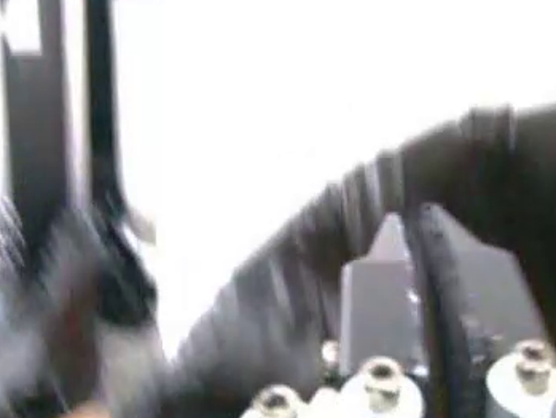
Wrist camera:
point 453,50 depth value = 43 cm
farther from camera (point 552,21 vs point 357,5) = Point 357,5
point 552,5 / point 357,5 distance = 19 cm
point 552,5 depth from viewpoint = 37 cm
